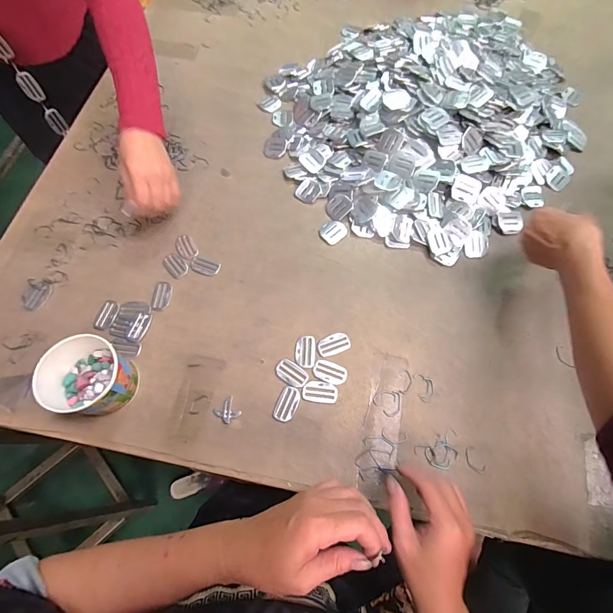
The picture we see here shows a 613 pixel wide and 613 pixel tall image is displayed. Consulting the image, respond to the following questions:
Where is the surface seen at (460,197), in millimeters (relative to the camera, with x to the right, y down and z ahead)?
(243, -168, 558)

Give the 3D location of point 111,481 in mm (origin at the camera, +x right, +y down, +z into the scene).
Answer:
(-574, 523, 1048)

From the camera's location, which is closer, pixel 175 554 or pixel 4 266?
pixel 175 554

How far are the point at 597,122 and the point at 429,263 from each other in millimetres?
445

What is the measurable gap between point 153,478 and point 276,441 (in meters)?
0.929

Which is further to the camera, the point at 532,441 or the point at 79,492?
the point at 79,492

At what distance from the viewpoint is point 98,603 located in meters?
0.275

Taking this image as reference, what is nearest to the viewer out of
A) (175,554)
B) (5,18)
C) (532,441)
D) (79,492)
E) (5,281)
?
(175,554)

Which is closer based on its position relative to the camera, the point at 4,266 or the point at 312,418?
the point at 312,418

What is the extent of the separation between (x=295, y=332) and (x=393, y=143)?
1.148 feet

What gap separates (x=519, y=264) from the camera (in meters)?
0.534

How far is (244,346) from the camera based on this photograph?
50.0cm

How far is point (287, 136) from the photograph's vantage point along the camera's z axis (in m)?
0.661

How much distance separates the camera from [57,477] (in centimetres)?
125.0

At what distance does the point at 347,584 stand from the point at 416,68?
2.619 ft

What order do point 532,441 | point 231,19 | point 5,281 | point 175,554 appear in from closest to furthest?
point 175,554 < point 532,441 < point 5,281 < point 231,19

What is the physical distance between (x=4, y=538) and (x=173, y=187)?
69.3cm

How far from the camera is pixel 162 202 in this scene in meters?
0.548

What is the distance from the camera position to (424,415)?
44.6cm

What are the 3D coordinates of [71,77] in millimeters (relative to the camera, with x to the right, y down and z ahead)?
(-439, -427, 714)

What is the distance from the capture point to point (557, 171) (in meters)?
0.592

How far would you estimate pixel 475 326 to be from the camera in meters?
0.493

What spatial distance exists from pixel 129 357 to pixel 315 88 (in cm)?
57.3
